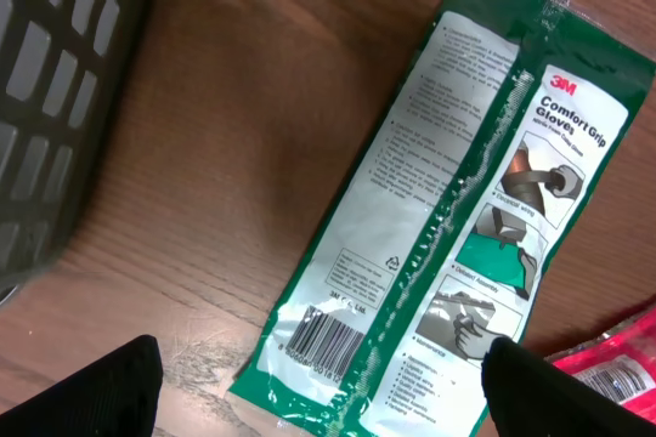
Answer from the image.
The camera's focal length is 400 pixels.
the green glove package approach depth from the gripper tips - 138 mm
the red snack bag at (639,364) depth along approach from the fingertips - 98 mm
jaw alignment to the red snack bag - Right 188 mm, then down 105 mm
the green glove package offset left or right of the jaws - Right 80 mm
